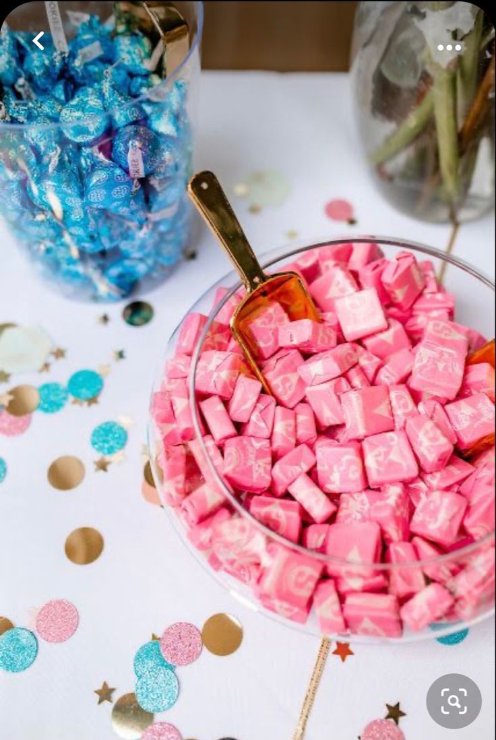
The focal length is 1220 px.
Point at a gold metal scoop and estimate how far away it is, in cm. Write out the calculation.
Position in the image: (249, 269)
Edges: (200, 173), (269, 392)
Size in pixels = √((269 − 200)² + (392 − 173)²) = 230 px
Real size ≈ 11.6 cm
Distance from the camera = focal length × real size / size in pixels = 1220 × 11.6 / 230 = 61.5 cm
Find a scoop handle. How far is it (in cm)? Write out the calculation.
Position in the image: (225, 227)
Edges: (197, 172), (257, 286)
Size in pixels = √((257 − 197)² + (286 − 172)²) = 129 px
Real size ≈ 6.5 cm
Distance from the camera = focal length × real size / size in pixels = 1220 × 6.5 / 129 = 61.5 cm
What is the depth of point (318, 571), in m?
0.563
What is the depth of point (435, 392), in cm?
61.3
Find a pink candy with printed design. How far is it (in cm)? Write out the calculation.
Position in the image: (290, 576)
Edges: (269, 550), (311, 594)
Size in pixels = √((311 − 269)² + (594 − 550)²) = 61 px
Real size ≈ 2.8 cm
Distance from the camera = focal length × real size / size in pixels = 1220 × 2.8 / 61 = 56.0 cm
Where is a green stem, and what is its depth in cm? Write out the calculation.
Position in the image: (447, 129)
Edges: (443, 67), (451, 203)
Size in pixels = √((451 − 443)² + (203 − 67)²) = 136 px
Real size ≈ 7.5 cm
Distance from the camera = focal length × real size / size in pixels = 1220 × 7.5 / 136 = 67.3 cm
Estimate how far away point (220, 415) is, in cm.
60.4
